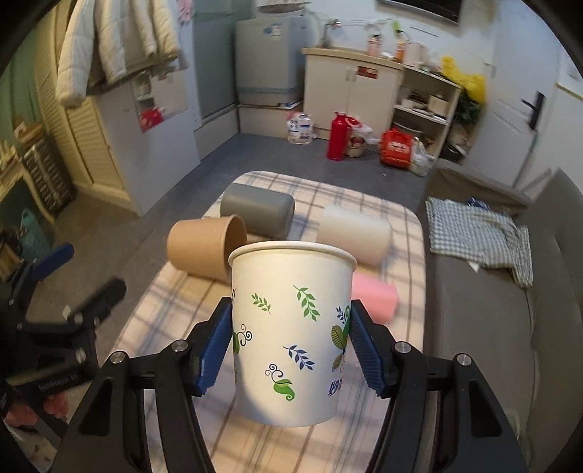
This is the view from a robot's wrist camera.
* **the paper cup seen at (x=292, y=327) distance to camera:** 0.08 m
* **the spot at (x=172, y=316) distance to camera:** 0.26 m
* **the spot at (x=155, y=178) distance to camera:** 1.12 m
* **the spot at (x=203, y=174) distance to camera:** 1.40 m
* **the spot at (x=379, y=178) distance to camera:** 1.44 m
